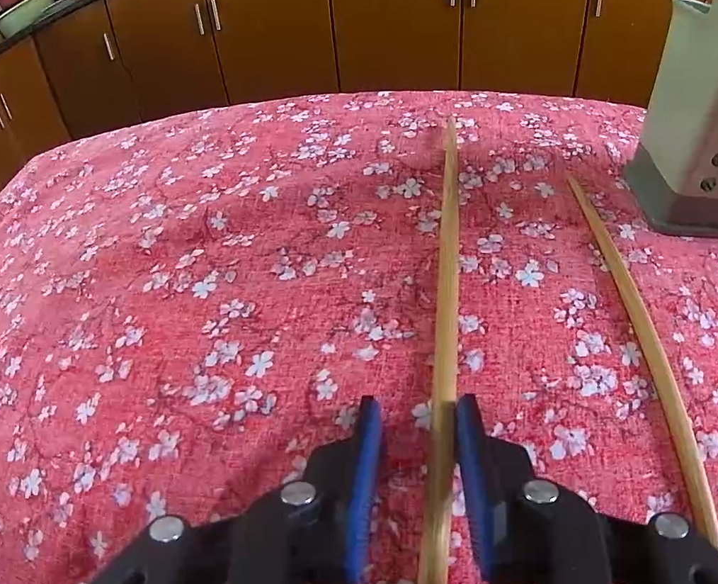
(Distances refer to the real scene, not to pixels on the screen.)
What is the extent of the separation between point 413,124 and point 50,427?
0.783 feet

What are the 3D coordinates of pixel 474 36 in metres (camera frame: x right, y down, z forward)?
(0.316, -0.759, 1.094)

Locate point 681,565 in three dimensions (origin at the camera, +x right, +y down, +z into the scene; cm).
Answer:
(5.1, 4.5, 4.6)

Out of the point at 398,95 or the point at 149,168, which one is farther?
the point at 398,95

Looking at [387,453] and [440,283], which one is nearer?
[387,453]

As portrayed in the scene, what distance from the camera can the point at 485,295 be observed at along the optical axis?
0.15m

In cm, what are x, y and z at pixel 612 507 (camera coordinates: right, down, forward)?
(7.1, 6.2, 9.8)

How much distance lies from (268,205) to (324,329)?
7.6 cm

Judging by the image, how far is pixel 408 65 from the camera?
3.918ft

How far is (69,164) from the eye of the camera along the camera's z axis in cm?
27.9

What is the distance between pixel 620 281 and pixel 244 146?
0.21 metres

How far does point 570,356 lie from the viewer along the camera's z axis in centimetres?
13.3

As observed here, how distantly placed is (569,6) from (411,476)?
1.36 metres

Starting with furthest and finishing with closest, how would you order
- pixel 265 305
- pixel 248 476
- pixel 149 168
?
pixel 149 168 > pixel 265 305 > pixel 248 476

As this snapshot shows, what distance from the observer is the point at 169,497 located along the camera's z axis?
11.6cm

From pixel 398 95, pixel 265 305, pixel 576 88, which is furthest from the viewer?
pixel 576 88

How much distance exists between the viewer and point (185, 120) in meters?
0.29

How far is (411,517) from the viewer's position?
4.22 inches

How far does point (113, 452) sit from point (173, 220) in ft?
0.38

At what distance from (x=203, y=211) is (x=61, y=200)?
0.14 m

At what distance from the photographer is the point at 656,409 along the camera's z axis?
0.12 m

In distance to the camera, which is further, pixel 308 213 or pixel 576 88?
pixel 576 88

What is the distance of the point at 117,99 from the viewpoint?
131.0cm
